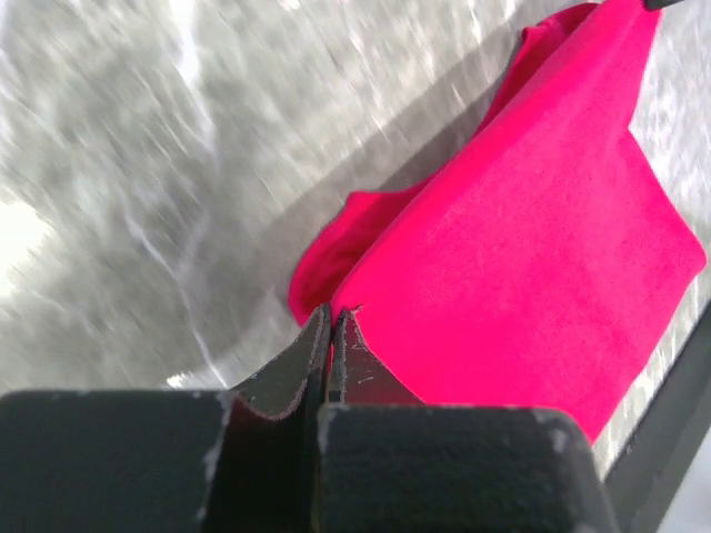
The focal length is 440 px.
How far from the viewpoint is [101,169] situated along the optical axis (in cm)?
15.0

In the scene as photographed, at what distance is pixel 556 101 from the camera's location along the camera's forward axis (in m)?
0.220

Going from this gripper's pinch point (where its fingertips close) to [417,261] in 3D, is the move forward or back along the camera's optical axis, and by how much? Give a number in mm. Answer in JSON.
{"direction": "forward", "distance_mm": 56}

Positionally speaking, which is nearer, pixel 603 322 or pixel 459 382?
pixel 459 382

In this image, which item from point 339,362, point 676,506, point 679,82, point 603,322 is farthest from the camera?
point 676,506

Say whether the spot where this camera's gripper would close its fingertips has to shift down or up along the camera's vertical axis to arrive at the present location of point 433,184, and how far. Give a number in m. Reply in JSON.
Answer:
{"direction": "up", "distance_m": 0.056}

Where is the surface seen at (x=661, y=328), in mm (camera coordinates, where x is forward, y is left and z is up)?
(321, -229, -44)

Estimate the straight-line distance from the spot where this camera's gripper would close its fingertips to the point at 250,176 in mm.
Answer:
72

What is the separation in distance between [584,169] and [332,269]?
0.562ft

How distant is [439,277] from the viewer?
0.215 metres

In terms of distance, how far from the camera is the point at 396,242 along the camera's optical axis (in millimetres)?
189

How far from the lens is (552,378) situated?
268mm

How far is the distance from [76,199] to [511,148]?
19.0 centimetres

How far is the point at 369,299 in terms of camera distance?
191 millimetres

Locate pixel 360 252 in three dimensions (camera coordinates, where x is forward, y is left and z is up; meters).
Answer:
(0.200, -0.003, 0.008)

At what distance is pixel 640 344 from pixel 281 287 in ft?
0.883

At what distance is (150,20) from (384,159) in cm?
11.0

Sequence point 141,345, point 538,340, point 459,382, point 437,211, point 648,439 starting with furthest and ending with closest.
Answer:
point 648,439 > point 538,340 > point 459,382 > point 437,211 > point 141,345

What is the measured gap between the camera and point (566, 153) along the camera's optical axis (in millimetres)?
246

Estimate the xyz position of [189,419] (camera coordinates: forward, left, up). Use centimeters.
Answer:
(3.3, 1.2, -1.1)

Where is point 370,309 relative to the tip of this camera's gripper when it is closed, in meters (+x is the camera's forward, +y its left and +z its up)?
(0.045, -0.013, 0.000)

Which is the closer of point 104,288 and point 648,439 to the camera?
point 104,288

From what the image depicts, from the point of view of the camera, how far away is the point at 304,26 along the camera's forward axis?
180 mm

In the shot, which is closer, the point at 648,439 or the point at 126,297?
the point at 126,297

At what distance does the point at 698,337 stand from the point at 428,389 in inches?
13.94

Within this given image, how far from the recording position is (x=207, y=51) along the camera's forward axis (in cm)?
16.3

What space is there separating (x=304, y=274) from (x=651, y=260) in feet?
0.866
